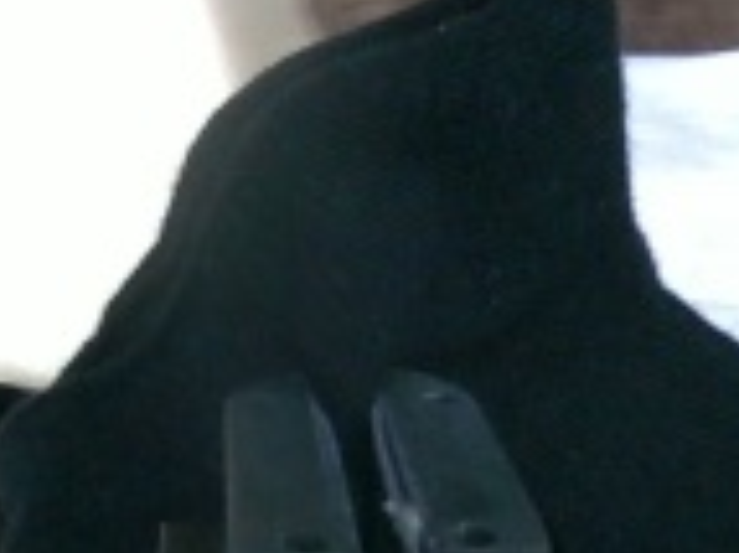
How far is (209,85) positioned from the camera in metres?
0.31

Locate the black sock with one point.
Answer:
(441, 297)

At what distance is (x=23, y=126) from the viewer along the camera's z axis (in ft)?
1.01

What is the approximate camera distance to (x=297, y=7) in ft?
1.01

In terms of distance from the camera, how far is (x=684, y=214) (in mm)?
302

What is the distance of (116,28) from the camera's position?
0.31 metres
